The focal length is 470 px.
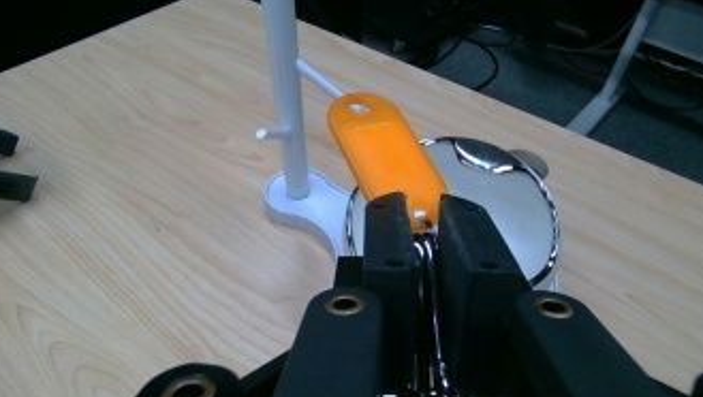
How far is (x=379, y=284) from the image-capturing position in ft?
0.262

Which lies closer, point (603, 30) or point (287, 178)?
point (287, 178)

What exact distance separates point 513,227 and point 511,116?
0.871ft

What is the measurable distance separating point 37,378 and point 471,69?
5.529 feet

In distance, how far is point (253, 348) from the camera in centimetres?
32.2

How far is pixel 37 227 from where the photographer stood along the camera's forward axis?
40.6cm

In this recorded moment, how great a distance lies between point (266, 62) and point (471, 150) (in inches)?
14.61

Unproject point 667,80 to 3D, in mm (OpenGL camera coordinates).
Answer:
(1193, 448, -1680)

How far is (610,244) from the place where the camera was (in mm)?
379

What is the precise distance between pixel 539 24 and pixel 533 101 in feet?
0.833

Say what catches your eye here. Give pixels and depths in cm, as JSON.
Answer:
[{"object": "orange tag", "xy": [385, 154], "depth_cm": 17.3}]

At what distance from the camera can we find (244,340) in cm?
32.7

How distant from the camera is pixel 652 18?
1.340 metres

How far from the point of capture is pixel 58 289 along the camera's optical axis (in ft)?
1.188

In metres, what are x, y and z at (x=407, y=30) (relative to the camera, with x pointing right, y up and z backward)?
(0.210, 0.622, -1.739)

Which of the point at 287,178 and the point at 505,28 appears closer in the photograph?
the point at 287,178

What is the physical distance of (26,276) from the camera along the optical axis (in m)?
0.371

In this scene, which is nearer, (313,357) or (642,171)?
(313,357)
